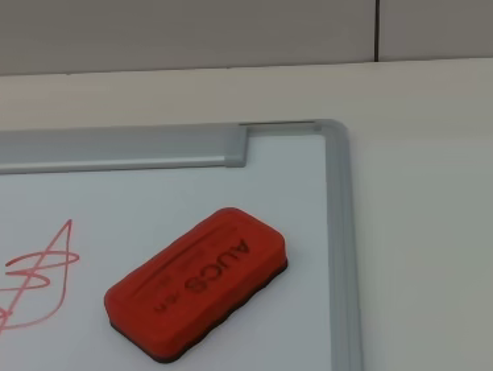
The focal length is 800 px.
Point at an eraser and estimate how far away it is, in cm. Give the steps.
Position in the image: (197, 283)
Opposite edges: (126, 336), (270, 226)
Span in the image = sqrt((270 - 126)**2 + (336 - 226)**2) = 181 px
Actual span ~ 10.5 cm
Depth = focal length * actual span / span in the image = 800 * 10.5 / 181 = 46.4 cm
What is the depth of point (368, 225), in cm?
50.7
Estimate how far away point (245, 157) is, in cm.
55.0
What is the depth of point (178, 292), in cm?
44.0
